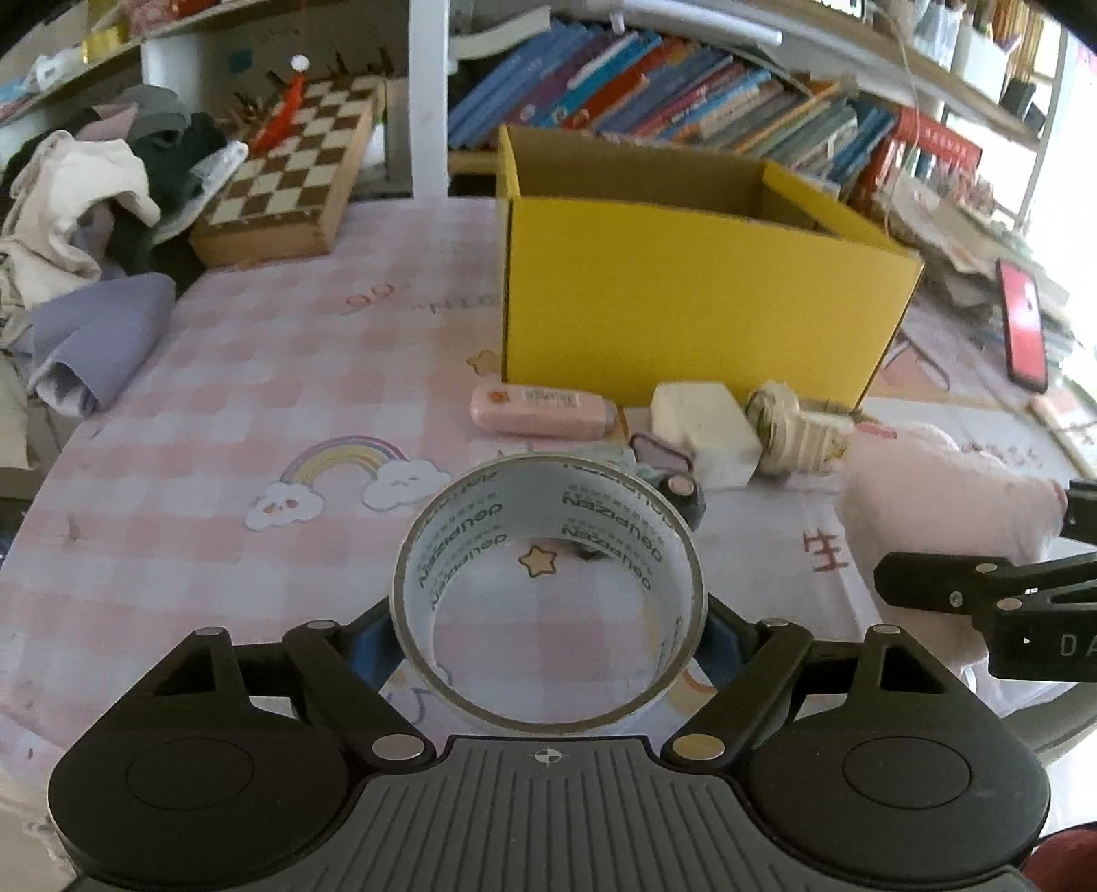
Prompt: In an unaltered print of this photo, which half, left or right, should you tell a friend to check for the chessboard box at (288,186)?
Response: left

Prompt: To crop away whatever lies beyond the pink eraser, on the side opposite the white block at (707,426), which edge of the image would you trim, right or left?
Response: left

Prompt: Which side of the white block at (707,426), left or right as the camera sees it, would you poke so that it slides closer to the pink eraser?
Response: right

